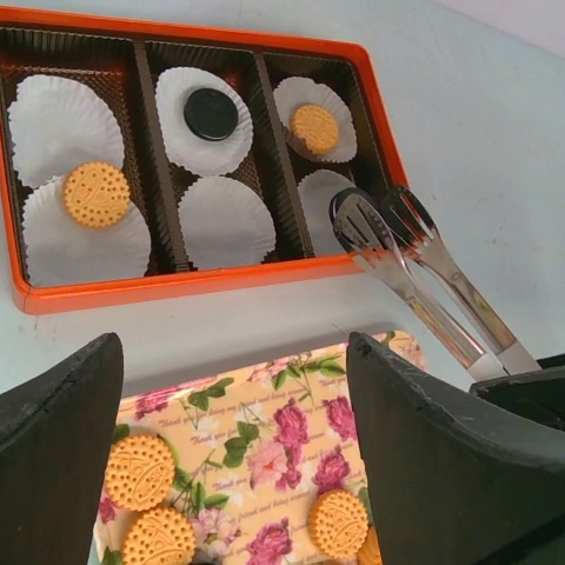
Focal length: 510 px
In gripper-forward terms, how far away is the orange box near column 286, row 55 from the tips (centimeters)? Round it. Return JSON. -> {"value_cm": 35}
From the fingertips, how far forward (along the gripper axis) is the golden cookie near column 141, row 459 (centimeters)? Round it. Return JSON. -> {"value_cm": 4}
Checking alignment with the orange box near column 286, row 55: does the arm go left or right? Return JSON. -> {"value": "right"}
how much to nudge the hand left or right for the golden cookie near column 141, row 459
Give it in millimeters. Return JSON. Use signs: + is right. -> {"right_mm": -62}
